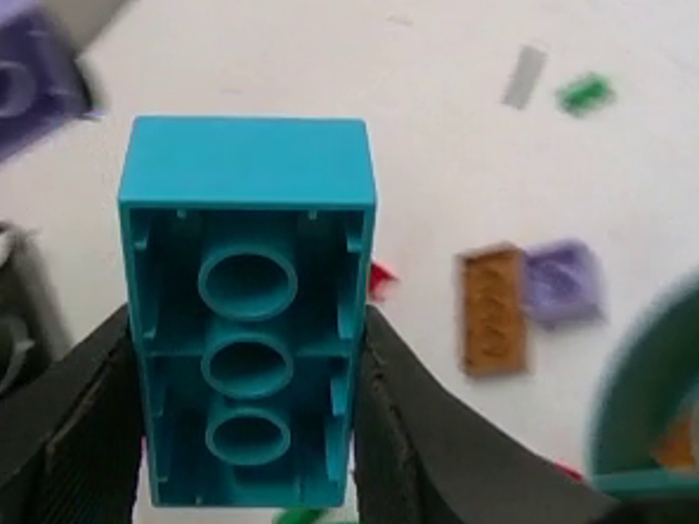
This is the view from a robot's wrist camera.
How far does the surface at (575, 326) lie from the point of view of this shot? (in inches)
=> roughly 17.8 in
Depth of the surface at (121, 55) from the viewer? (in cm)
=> roughly 79.1 cm
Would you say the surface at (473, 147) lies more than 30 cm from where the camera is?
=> yes
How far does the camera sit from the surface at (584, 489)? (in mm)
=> roughly 81 mm
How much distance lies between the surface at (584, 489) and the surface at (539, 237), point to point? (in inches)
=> roughly 16.1 in
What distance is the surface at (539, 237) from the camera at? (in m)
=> roughly 0.483 m
